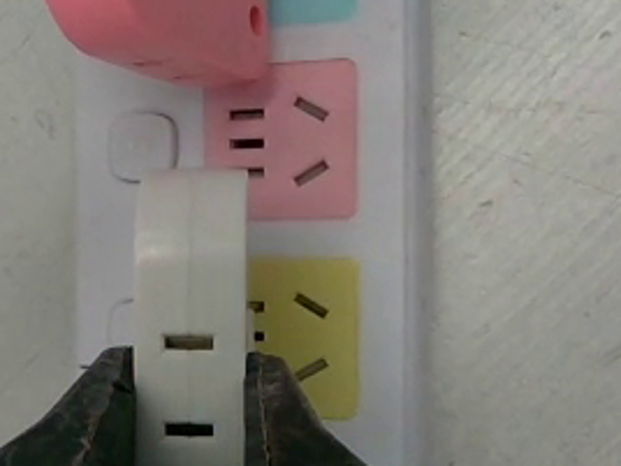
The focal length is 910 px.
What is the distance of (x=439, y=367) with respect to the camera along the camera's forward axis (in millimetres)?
218

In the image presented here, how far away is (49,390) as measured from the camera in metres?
0.239

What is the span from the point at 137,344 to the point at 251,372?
0.055 ft

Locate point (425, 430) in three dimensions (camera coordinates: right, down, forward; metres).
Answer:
(0.027, 0.047, 0.217)

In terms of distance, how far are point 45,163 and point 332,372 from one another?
102 millimetres

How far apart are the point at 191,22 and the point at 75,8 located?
2.3 centimetres

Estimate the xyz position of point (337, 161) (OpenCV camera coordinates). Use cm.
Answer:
(0.5, -1.5, 19.4)

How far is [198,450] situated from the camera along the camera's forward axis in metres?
0.125

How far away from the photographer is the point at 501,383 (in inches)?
8.45

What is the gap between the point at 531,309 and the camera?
214mm

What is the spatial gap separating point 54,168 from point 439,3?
0.107m

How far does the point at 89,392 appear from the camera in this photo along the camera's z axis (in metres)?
0.117

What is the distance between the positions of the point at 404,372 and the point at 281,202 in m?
0.044

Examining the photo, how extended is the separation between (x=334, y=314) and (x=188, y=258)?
69mm

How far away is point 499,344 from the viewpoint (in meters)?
0.215

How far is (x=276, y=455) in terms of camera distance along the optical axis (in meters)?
0.098

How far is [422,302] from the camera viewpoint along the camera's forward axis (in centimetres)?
21.9

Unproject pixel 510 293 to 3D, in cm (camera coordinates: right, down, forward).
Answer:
(4.6, 1.4, 21.5)

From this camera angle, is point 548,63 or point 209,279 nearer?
point 209,279
